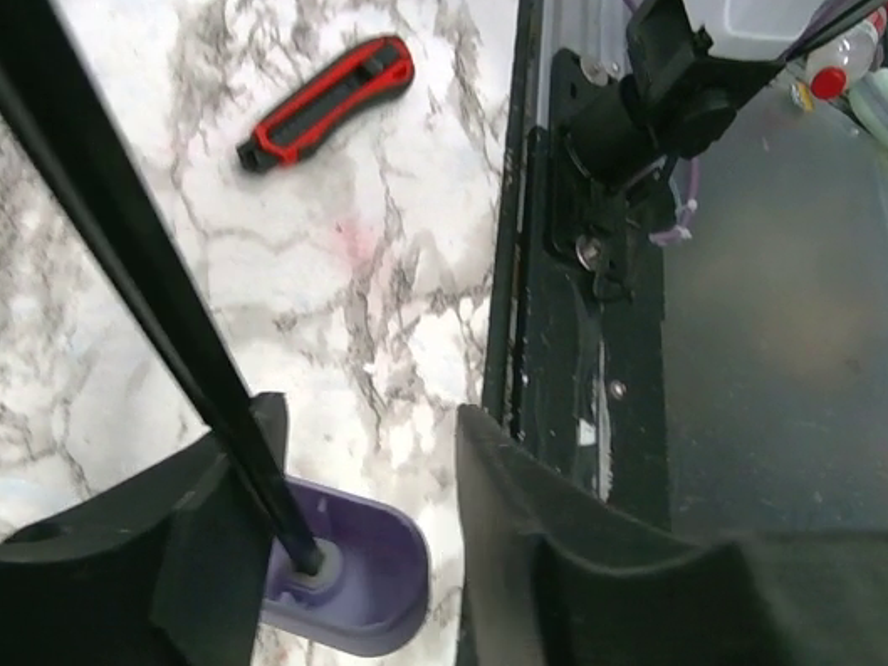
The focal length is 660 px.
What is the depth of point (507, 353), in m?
0.41
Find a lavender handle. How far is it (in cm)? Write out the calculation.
Location: (356, 574)
Opposite edges: (327, 645), (370, 501)
Size in pixels = sqrt((370 - 327)^2 + (645 - 501)^2) = 150 px
Actual size: about 3.2 cm
Depth = focal length * actual size / size in pixels = 660 * 3.2 / 150 = 14.1 cm
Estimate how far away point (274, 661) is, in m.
0.28
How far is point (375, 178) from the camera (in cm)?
39.7
